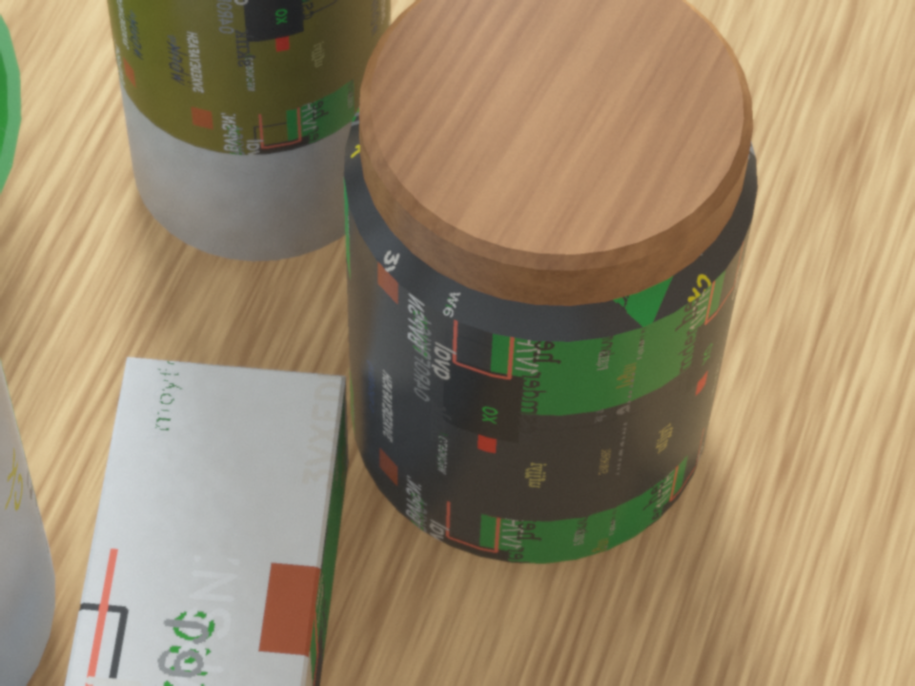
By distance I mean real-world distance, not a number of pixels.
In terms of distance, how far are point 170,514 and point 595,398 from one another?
8.8cm

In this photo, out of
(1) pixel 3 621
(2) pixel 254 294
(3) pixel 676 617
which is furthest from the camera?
(2) pixel 254 294

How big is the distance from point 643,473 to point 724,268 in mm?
60

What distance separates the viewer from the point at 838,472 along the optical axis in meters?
0.525

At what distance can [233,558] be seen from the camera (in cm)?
46.9

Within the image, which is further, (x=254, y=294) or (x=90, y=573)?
(x=254, y=294)

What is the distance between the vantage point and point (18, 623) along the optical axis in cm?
47.0

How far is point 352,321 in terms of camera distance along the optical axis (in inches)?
18.87

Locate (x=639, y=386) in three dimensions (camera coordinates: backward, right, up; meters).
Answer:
(-0.452, 0.034, -0.008)

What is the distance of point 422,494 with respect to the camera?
0.495m

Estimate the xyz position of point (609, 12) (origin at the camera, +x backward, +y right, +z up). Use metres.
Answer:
(-0.447, 0.028, 0.060)

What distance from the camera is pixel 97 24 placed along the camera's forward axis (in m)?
0.586

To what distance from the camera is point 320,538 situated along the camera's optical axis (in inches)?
18.56

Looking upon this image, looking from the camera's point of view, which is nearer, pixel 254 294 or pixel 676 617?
pixel 676 617

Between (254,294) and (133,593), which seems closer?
(133,593)

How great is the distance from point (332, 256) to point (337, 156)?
0.103 ft

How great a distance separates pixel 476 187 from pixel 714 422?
0.126 meters

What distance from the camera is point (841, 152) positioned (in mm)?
571

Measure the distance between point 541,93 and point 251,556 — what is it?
0.350 ft

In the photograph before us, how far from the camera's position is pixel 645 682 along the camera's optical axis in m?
0.497

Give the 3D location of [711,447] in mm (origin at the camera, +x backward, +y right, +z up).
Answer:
(-527, 55, -23)

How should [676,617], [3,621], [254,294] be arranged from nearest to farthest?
[3,621] < [676,617] < [254,294]

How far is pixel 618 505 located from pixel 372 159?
101mm
